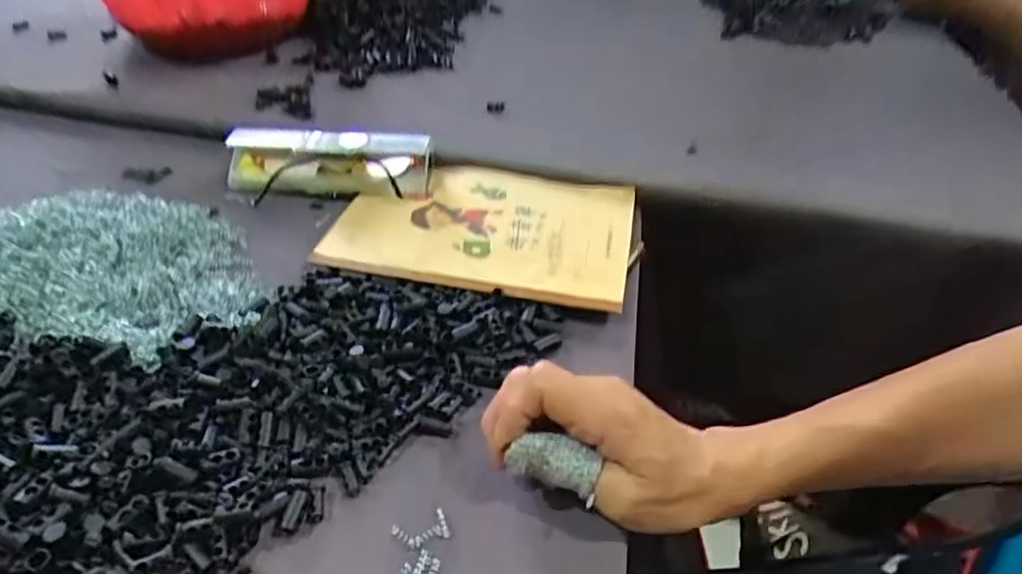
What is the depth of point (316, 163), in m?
0.487
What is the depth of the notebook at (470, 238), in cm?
47.9
